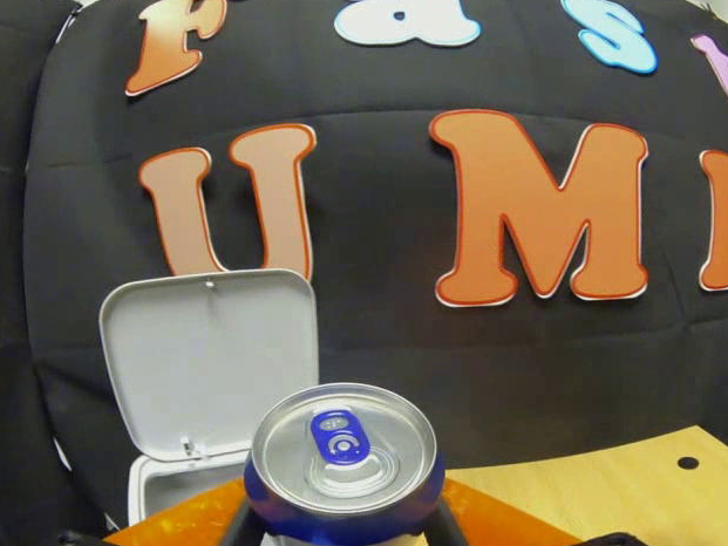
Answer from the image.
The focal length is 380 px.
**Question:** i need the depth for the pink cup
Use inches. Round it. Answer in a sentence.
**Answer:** This photo doesn't show any pink cup.

**Question:** How far from the camera would you say pixel column 576, row 177 is? Use inches. Round it. Answer in a sentence.
**Answer:** That's 19 inches.

